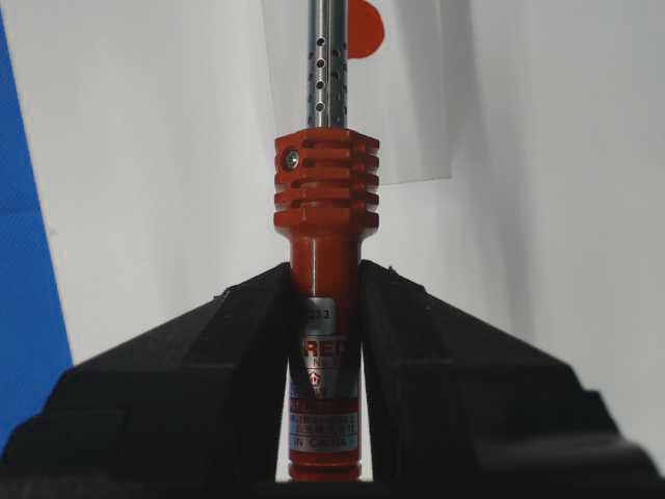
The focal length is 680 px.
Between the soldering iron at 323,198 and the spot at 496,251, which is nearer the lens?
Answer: soldering iron at 323,198
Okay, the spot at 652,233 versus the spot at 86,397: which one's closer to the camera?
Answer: spot at 86,397
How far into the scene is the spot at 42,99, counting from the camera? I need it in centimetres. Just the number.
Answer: 22.5
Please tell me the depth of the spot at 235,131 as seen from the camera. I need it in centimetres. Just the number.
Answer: 22.7
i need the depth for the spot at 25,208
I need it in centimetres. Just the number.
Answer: 23.8
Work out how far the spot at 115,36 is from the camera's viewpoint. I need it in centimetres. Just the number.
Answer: 22.1
